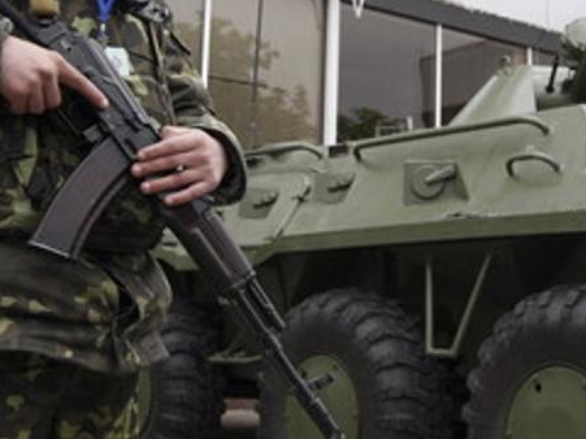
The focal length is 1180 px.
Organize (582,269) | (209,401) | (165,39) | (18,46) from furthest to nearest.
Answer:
1. (209,401)
2. (582,269)
3. (165,39)
4. (18,46)

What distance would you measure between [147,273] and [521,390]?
2480mm

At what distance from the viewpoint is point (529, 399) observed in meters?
4.39

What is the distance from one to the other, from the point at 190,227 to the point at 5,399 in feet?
1.50

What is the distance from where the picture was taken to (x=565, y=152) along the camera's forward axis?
4.72 m

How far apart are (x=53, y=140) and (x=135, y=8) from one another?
38cm

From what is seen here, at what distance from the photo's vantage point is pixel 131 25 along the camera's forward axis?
2.35m

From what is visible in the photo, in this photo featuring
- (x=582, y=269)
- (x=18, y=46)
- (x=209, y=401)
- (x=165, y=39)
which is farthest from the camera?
(x=209, y=401)

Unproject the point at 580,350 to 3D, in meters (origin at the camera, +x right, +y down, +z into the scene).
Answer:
(1.04, 0.48, 4.21)

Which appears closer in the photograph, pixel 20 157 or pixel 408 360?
pixel 20 157

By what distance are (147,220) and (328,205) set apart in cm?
373

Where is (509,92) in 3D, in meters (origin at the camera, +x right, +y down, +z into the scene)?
(1.11, -0.65, 5.98)

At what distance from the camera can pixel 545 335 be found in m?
4.35

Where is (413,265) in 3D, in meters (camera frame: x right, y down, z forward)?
(0.58, 0.22, 5.65)

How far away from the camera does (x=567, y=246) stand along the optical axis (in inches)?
192

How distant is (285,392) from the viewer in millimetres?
5606

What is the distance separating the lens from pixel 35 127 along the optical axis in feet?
6.87

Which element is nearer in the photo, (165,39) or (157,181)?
(157,181)

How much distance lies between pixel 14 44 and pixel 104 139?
9.4 inches

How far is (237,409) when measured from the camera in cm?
1024

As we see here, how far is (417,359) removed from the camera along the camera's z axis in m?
5.13

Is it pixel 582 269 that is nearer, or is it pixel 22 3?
pixel 22 3

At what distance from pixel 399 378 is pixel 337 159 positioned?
56.1 inches
